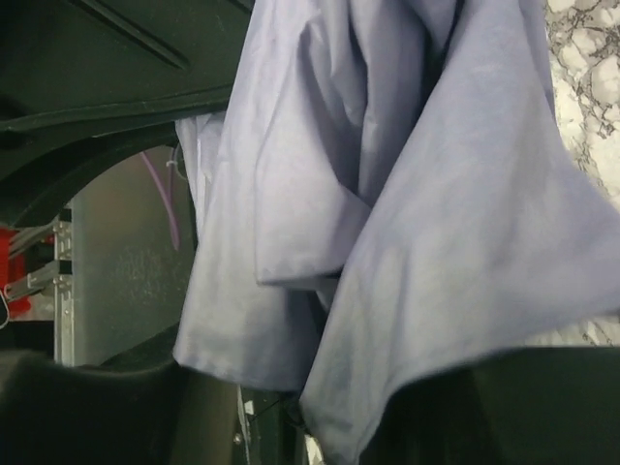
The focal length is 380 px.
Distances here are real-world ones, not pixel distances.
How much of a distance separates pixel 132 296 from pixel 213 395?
2.067 ft

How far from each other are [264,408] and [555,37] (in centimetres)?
50.1

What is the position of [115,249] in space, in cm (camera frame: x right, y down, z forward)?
(-36.3, 2.8, 69.8)

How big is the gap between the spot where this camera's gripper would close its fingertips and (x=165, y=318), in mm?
509

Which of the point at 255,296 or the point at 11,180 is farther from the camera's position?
the point at 11,180

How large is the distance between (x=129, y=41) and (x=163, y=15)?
1.1cm

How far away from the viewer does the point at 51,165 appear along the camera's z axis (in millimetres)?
125

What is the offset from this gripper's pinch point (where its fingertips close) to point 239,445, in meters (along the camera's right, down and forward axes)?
(-0.087, 0.249, 0.333)

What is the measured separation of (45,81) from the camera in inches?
3.61

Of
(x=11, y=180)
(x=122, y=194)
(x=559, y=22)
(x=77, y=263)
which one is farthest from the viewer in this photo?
(x=77, y=263)

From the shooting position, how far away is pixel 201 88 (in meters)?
0.096

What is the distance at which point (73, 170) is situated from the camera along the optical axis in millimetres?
127

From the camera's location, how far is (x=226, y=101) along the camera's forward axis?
0.322 ft

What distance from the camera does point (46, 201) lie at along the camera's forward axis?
13.2cm

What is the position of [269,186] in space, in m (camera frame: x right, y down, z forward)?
(-0.009, -0.010, 0.080)

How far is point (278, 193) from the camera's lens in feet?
0.259

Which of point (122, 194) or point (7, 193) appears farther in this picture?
point (122, 194)

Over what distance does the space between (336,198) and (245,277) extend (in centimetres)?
2.5

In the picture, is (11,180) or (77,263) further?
(77,263)

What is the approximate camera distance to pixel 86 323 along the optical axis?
72.6 cm

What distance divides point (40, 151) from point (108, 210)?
2.317 ft

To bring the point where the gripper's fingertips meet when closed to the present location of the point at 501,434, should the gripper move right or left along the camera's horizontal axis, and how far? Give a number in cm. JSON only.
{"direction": "right", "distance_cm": 2.3}

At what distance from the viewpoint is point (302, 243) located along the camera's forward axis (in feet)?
0.253

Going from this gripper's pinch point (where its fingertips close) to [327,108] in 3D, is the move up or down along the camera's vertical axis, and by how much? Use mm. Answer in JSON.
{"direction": "up", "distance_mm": 47}

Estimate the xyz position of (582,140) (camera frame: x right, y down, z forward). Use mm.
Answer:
(229, -79, 319)

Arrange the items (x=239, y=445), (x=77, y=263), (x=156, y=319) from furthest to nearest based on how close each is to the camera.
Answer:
(x=77, y=263)
(x=156, y=319)
(x=239, y=445)

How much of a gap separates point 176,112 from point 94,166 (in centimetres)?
5.2
